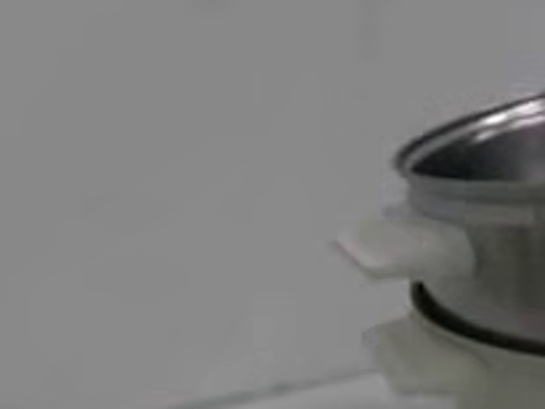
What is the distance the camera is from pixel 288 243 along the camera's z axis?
73.7cm

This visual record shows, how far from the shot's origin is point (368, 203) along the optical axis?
0.74 meters

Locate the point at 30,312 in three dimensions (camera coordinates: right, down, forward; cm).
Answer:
(-20.2, 8.9, 70.8)

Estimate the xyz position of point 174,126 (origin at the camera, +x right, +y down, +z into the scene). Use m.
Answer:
(-0.080, -0.062, 0.702)

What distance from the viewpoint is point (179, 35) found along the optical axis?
0.69m

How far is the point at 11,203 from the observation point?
68.8 centimetres

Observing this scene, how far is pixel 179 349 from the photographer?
0.74 meters

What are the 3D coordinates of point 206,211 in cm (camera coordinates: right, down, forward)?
(-5.6, 0.6, 71.9)

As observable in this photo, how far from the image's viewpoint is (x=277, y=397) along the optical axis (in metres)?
0.74

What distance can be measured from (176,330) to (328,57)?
0.25 m

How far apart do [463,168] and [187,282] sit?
0.921 feet

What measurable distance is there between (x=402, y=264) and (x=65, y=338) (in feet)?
1.30

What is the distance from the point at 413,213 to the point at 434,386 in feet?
0.27

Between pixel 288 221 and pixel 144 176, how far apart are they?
4.85 inches

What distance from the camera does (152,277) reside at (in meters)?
0.72

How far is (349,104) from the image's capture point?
724mm

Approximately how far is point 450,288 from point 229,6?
349 mm

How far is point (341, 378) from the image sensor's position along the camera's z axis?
2.480 ft
